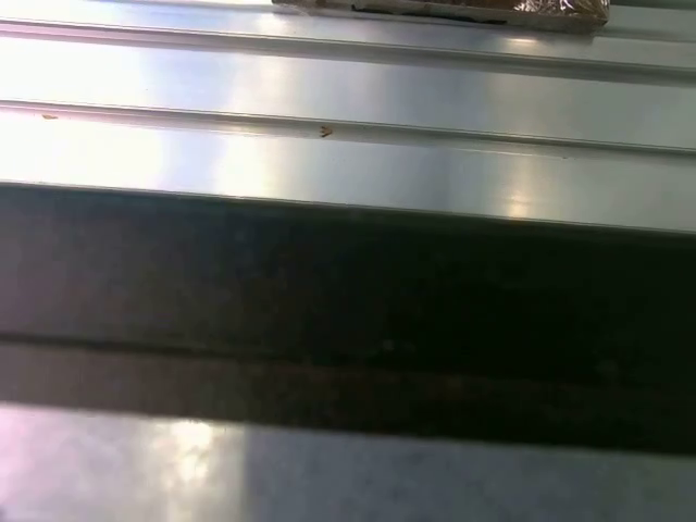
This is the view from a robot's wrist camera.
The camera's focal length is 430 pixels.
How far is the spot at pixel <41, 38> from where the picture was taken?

208 mm

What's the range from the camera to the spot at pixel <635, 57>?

207 mm

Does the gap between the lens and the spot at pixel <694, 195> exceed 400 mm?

nope

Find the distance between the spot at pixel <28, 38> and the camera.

207 mm

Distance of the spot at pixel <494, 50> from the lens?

207 mm

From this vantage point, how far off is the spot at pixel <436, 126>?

206 mm

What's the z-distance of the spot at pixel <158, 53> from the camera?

208 mm

